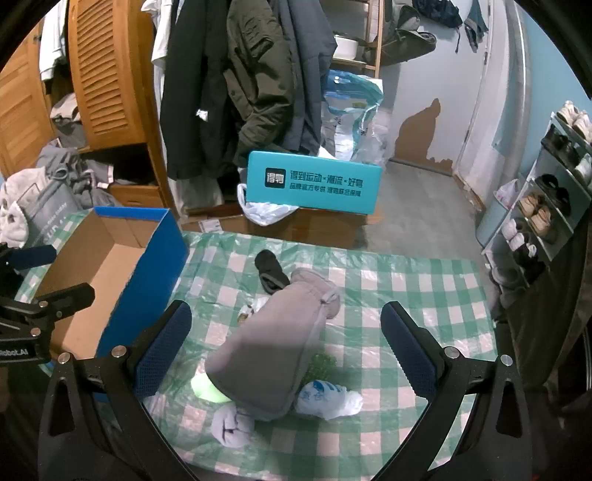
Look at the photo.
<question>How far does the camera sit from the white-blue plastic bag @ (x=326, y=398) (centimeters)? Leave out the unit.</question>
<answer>21.4</answer>
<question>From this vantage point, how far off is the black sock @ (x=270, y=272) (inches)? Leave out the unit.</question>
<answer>13.5</answer>
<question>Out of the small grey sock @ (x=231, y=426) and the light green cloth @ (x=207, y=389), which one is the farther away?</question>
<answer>light green cloth</answer>
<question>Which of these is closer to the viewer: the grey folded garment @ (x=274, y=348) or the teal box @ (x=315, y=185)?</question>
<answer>grey folded garment</answer>
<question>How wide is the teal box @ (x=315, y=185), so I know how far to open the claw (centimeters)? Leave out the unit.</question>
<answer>13.3</answer>
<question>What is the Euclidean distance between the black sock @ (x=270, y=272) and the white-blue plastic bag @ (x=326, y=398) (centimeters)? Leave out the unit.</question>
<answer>19.8</answer>
